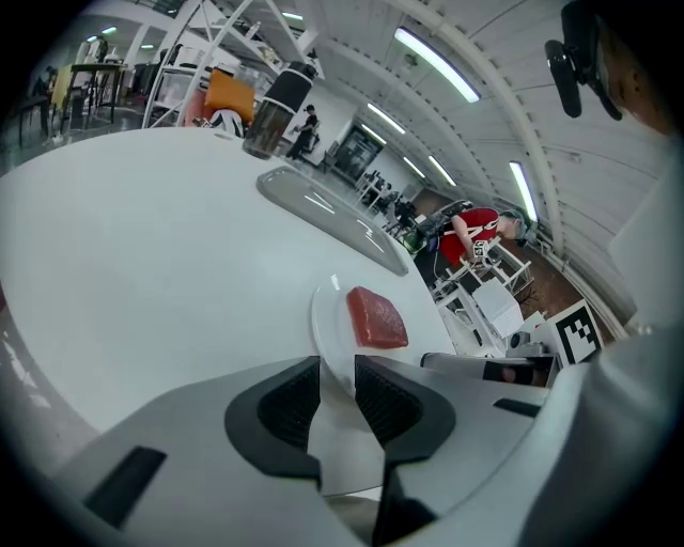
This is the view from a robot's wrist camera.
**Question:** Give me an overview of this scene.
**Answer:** A gripper with dark fingers is over a white table, close to a round white plate holding a reddish slab that looks like meat. A greyish tray and a tall dark container are further back on the table. Behind it is a large room with strip lights, furniture and several people, one of them in a red shirt.

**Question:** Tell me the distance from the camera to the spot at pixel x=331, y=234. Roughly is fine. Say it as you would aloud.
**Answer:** twenty-six centimetres

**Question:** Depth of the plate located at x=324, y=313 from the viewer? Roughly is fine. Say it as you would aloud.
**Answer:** fourteen centimetres

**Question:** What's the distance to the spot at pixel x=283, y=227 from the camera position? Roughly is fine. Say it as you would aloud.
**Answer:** twenty centimetres

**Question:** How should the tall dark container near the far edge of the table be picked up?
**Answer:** Grip it firmly around its sides and keep it upright while lifting.

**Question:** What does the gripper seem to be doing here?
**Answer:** Reaching for the meat-like slab on a plate

